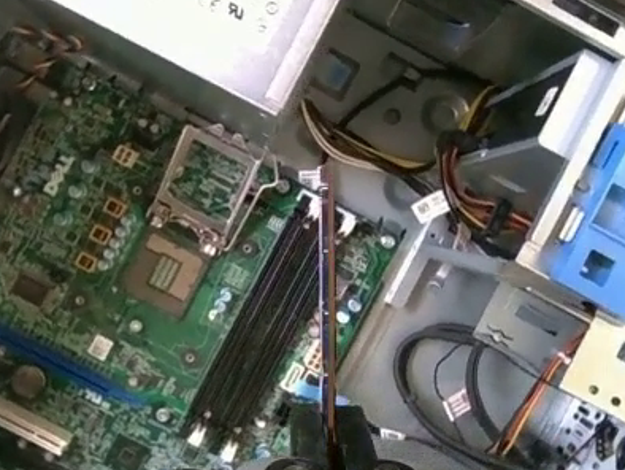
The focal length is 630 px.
[request] What's the depth of the point at (175, 69) in this frame? Tell me briefly.
[reply] Approximately 0.247 m.
[request] At what distance from the camera does the point at (151, 3) appear? Tell me briefly.
[reply] Roughly 0.231 m from the viewpoint.
[request] Which is the more distant of the point at (259, 108) and the point at (417, 451)? Answer in a sentence.
[reply] The point at (417, 451) is farther.
[request] What's the camera depth reading for the point at (249, 207)? Answer in a sentence.
[reply] It's 0.371 m away.
[request] how far away is the point at (495, 415) from the camera in this shot
Tell me briefly.
[reply] 0.401 m or so.
[request] How far does the point at (548, 451) lie from the point of view of this shot? Tell me briefly.
[reply] Approximately 0.400 m.
